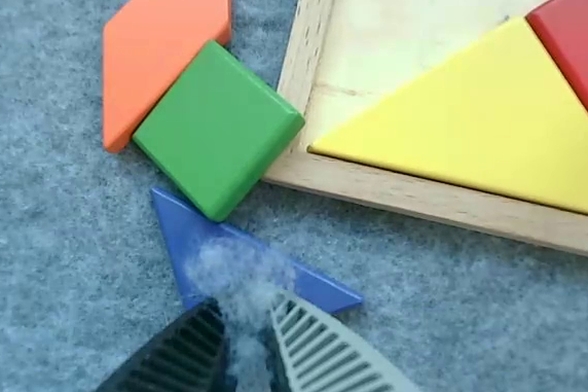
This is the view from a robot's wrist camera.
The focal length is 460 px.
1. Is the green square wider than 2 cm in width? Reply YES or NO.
YES
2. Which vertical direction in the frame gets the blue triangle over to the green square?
up
